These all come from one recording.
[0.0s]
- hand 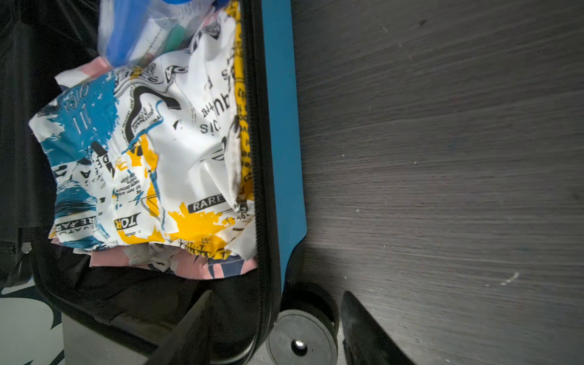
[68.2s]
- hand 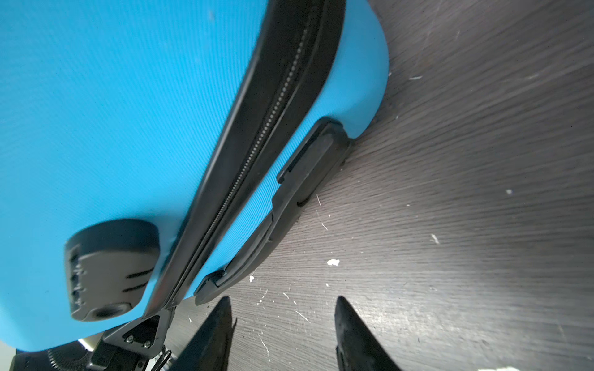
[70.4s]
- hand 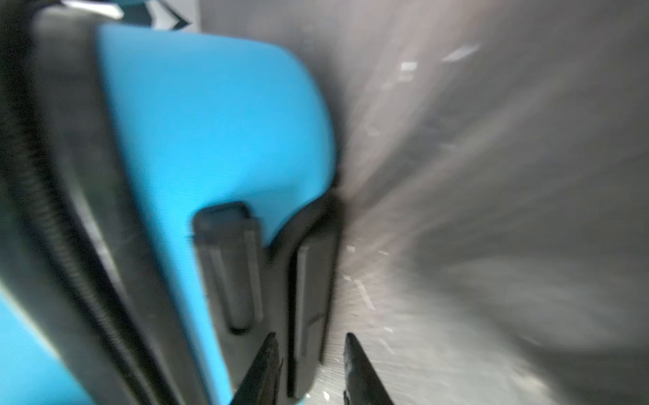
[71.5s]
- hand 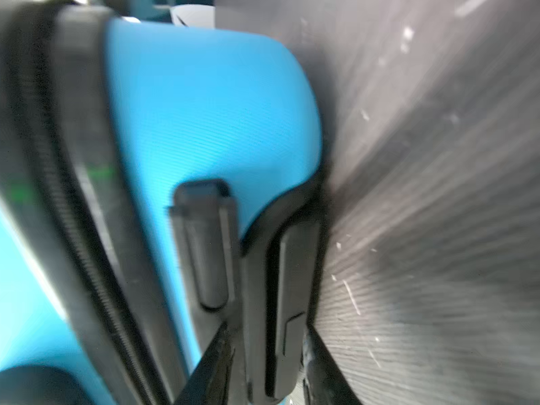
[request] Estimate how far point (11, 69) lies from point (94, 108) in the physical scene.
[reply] Roughly 21 millimeters.
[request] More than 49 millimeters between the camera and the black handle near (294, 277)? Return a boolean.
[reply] True
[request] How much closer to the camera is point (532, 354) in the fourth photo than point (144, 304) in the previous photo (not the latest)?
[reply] 24 millimeters.
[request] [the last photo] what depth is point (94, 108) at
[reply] Roughly 66 millimeters.
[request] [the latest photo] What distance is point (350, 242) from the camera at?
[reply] Roughly 111 millimeters.
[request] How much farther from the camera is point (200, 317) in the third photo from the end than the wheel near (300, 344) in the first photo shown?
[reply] 247 millimeters.
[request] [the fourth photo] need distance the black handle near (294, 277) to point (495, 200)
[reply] Roughly 81 millimeters.
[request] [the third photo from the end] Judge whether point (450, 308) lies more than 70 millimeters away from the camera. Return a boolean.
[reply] True
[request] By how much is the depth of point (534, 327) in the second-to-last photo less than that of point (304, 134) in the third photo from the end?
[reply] 35 millimeters.
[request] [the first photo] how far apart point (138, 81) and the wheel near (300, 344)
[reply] Roughly 236 millimeters.
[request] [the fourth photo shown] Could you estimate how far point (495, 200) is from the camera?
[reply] Roughly 54 millimeters.
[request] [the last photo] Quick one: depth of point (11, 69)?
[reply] Roughly 61 millimeters.
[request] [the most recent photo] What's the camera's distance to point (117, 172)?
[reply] Roughly 70 millimeters.
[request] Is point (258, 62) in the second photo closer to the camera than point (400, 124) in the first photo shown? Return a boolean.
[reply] True
